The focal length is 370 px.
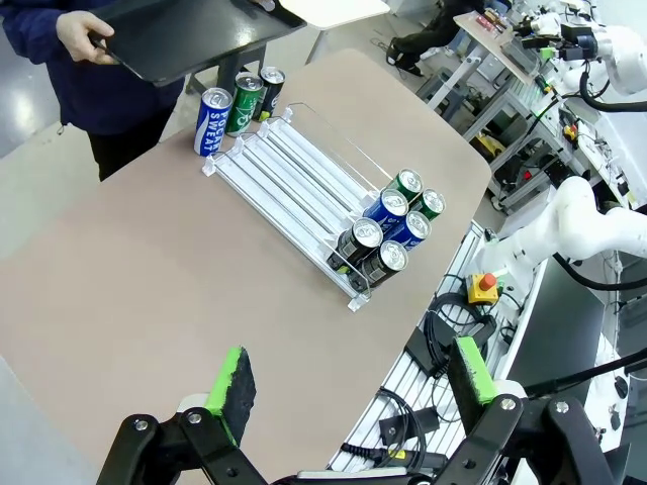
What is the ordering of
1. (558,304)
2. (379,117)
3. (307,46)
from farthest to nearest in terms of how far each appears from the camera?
(307,46)
(558,304)
(379,117)

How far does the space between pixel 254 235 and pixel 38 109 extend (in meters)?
1.756

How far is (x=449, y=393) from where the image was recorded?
31.48 inches

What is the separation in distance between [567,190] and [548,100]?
5.549ft

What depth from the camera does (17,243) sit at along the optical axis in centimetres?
116.5

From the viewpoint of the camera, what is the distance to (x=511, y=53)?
181.8 centimetres

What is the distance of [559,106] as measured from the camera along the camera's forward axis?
2.020 meters

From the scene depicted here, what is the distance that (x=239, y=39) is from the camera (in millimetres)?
562

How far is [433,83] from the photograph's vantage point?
7.706ft

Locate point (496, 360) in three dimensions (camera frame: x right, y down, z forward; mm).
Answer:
(484, 318, 909)

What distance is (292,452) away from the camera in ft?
1.620

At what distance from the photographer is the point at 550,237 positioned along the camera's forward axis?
818 mm

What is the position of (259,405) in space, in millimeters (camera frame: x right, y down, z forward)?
(-95, 239, 507)

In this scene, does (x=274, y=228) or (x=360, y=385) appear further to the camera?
(x=274, y=228)

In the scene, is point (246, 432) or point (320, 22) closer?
point (246, 432)

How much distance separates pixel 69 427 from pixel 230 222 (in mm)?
428

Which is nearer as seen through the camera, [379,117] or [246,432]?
[246,432]

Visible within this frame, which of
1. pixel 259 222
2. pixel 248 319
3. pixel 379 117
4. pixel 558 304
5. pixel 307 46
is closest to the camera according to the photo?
pixel 248 319

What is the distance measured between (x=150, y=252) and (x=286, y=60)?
2.190 metres

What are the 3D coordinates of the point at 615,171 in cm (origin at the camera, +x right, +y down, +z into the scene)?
(198.9, -50.9, 189.1)

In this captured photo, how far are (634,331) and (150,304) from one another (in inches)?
129.75

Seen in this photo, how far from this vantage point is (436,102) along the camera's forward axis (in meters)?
2.049

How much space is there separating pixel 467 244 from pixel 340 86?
590mm
